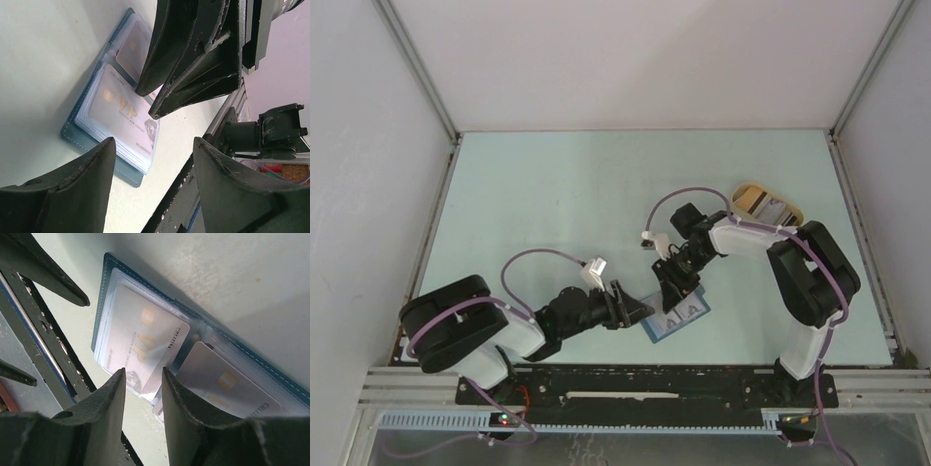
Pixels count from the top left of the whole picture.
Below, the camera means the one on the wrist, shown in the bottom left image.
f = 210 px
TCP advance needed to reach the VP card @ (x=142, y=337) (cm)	1.7
